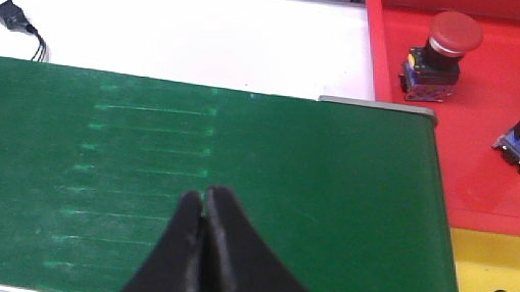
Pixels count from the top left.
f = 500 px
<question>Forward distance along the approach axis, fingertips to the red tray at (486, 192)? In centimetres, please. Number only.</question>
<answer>21.6</answer>
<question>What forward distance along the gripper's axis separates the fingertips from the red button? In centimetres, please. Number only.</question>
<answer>25.3</answer>
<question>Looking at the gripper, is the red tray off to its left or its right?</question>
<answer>right</answer>
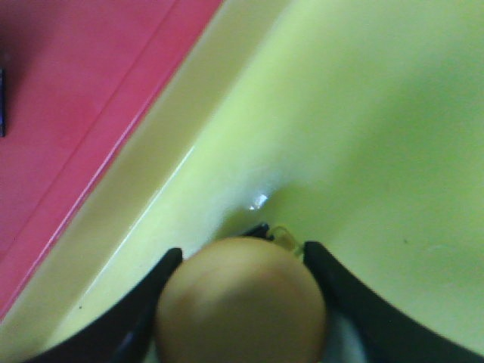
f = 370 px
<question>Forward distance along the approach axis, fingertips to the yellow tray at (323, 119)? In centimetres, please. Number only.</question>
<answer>4.3</answer>
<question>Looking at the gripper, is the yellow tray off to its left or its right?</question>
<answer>right</answer>
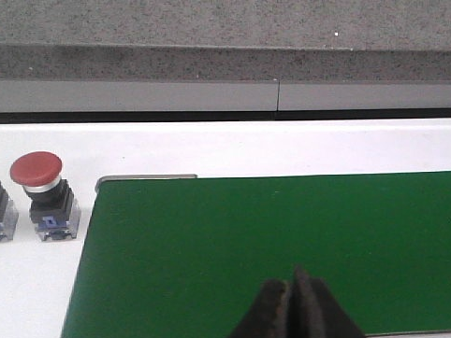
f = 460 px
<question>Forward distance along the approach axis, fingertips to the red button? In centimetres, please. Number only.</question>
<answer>25.9</answer>
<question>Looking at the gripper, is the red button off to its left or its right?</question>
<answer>left</answer>
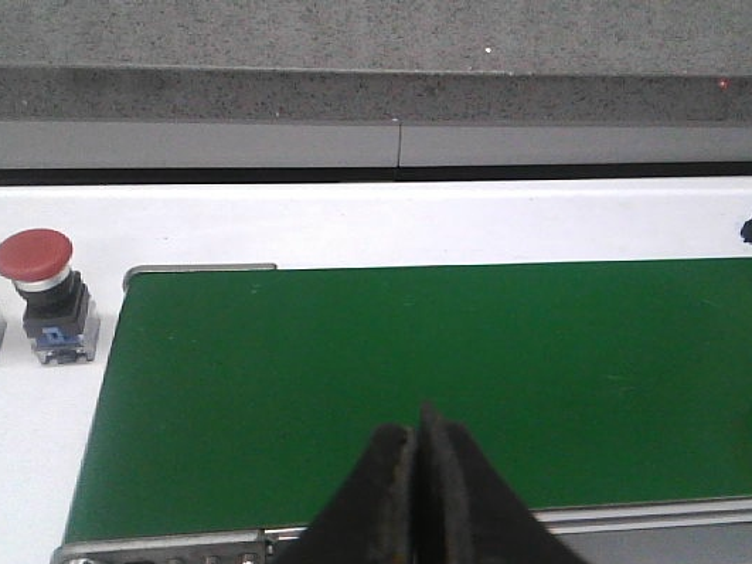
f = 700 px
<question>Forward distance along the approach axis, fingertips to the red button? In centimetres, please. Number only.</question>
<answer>25.8</answer>
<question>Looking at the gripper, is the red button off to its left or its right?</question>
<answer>left</answer>
